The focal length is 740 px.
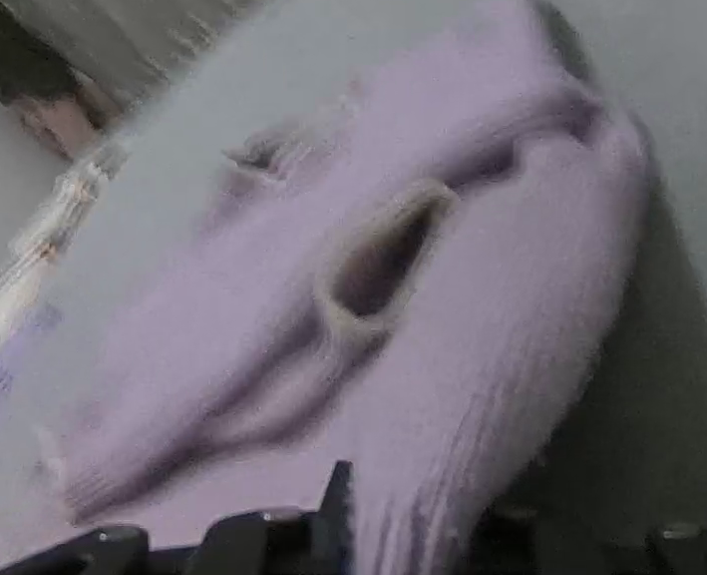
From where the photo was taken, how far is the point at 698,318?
0.658 feet

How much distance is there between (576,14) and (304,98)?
0.38 m

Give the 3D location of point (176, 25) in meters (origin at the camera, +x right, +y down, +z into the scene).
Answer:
(-0.670, -0.982, 2.625)

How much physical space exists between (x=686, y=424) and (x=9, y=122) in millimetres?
2927

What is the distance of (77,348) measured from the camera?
2.393ft

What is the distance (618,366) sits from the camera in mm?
212

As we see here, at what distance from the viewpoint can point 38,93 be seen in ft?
8.21

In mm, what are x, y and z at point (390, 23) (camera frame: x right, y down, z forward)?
(34, -259, 698)

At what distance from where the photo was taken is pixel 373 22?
2.430 feet

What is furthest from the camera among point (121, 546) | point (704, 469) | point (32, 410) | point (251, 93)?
point (251, 93)

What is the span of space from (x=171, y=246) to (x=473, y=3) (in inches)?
14.56

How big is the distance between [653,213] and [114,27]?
9.116 feet

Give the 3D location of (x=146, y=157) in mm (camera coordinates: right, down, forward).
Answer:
(-359, -225, 1240)

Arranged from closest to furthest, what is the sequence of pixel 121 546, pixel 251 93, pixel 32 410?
pixel 121 546 → pixel 32 410 → pixel 251 93

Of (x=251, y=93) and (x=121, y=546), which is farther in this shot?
(x=251, y=93)

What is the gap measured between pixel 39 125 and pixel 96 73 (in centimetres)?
31.0

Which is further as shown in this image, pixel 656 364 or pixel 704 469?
pixel 656 364

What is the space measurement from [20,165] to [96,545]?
284.5 cm

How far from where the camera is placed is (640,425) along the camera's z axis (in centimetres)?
19.1

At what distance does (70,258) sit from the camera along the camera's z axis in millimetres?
1124

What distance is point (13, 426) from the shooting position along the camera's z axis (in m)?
0.73

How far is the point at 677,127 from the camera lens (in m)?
0.27

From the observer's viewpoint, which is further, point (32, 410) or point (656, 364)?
point (32, 410)
